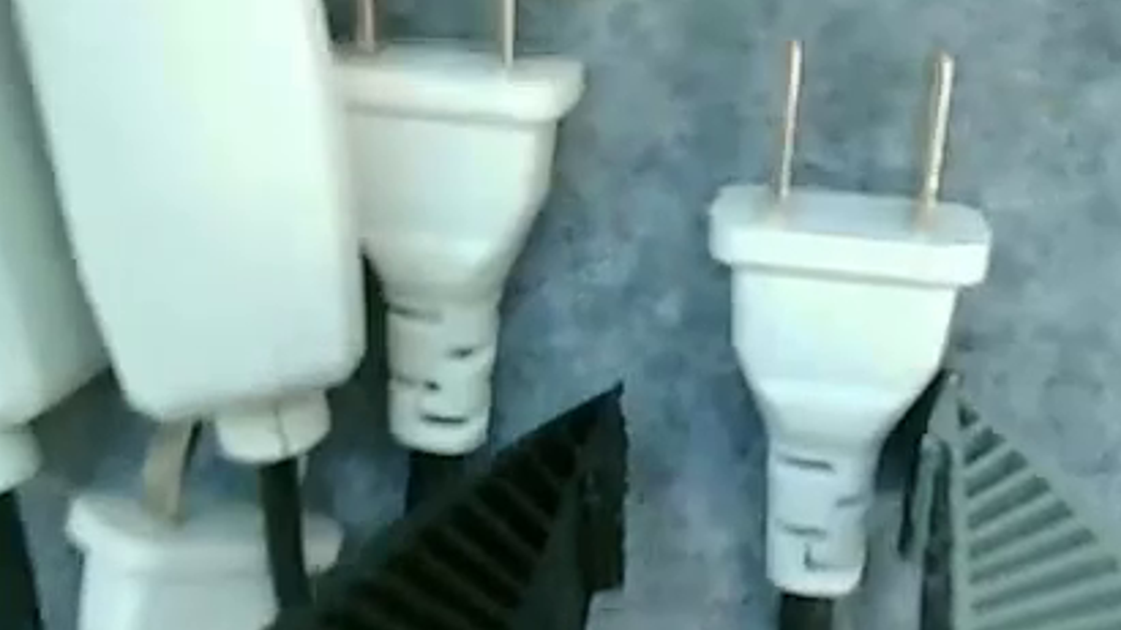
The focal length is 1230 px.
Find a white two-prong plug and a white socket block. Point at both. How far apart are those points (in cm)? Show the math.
White two-prong plug: at (846, 285), depth ≈ 11.5 cm
White socket block: at (235, 115), depth ≈ 10.0 cm
Gap in the image plane ≈ 5.4 cm
Depth gap = 11.5 − 10.0 = 1.5 cm
Total distance = √(gap in the image plane² + depth gap²) = √(5.4² + 1.5²) = 5.6 cm
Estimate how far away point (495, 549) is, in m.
0.107
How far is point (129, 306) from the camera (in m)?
0.104
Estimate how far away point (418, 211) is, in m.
0.115
